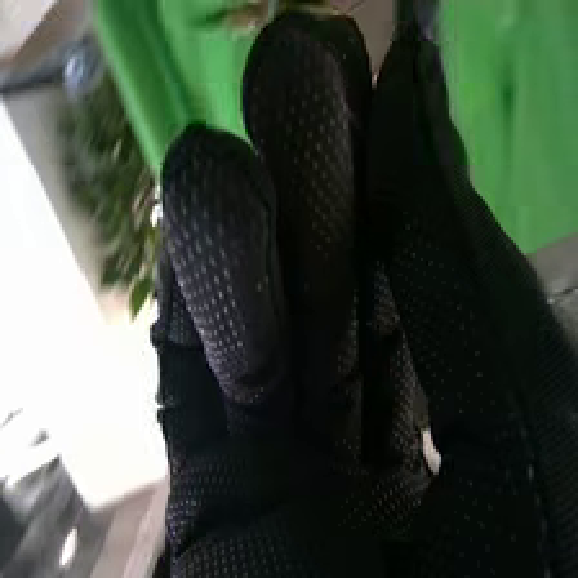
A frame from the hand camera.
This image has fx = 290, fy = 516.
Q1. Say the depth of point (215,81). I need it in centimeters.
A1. 126.1 cm.

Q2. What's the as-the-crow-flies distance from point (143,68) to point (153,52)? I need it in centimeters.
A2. 6.2 cm.

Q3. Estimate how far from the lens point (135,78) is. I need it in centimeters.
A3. 126.2 cm.

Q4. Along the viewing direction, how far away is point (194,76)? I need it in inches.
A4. 49.6 in.

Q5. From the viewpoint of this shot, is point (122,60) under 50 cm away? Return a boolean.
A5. False

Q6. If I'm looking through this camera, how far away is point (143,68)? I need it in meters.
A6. 1.255 m.

